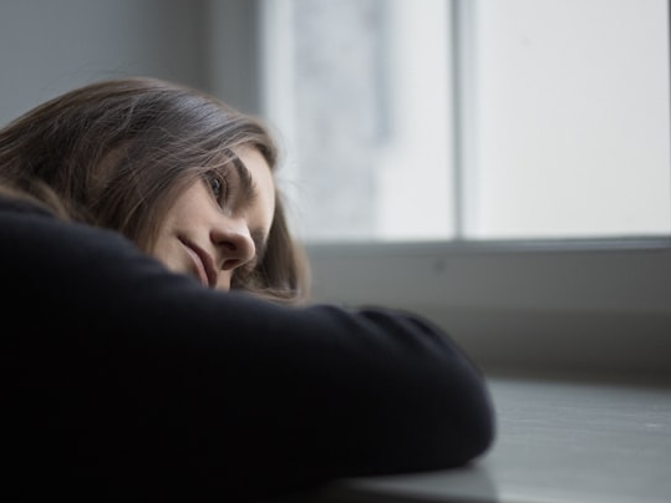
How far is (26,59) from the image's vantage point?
143cm

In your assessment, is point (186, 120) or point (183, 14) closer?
point (186, 120)

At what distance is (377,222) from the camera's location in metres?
1.52

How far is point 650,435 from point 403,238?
664mm

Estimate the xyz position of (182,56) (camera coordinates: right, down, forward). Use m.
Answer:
(-0.23, -0.29, 1.61)

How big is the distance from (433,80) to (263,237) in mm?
445

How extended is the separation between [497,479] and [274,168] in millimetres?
575

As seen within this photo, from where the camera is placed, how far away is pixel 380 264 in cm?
144

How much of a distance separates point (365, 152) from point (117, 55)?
0.37 meters

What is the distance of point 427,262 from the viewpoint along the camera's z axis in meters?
1.39

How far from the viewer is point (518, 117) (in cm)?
135

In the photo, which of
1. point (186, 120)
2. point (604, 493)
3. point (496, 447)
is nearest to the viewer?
point (604, 493)

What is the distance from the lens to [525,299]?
4.25 ft

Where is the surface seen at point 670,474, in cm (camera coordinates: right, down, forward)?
(21, 14, 68)

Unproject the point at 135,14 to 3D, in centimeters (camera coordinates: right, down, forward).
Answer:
(-29, -34, 155)

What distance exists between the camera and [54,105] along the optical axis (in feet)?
3.43

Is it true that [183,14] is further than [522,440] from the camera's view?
Yes

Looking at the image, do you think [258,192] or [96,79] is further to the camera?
[96,79]

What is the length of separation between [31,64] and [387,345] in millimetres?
918

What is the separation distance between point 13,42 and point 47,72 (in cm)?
6

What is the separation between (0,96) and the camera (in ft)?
4.58

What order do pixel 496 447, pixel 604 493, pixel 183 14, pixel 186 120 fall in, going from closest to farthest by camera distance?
pixel 604 493, pixel 496 447, pixel 186 120, pixel 183 14

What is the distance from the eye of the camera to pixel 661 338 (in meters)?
1.21
